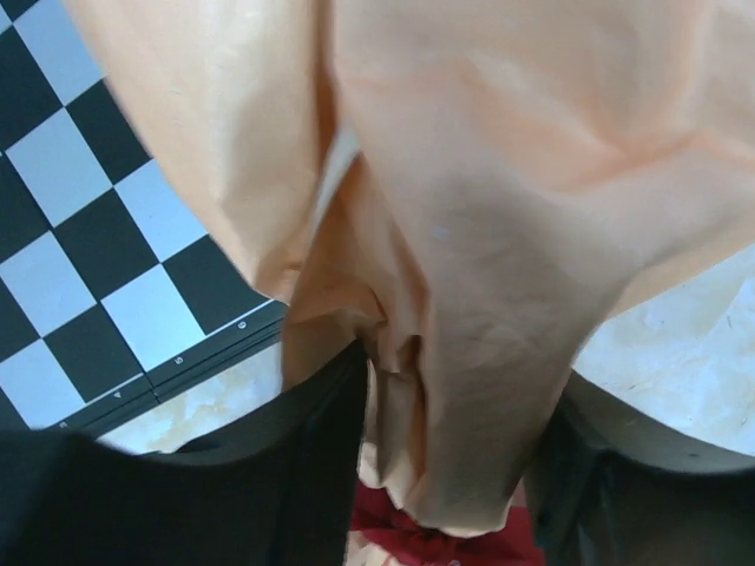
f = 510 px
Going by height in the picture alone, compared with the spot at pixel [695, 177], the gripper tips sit lower.
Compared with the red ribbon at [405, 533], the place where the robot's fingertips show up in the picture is higher.
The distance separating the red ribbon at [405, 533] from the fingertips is 6.9 centimeters.
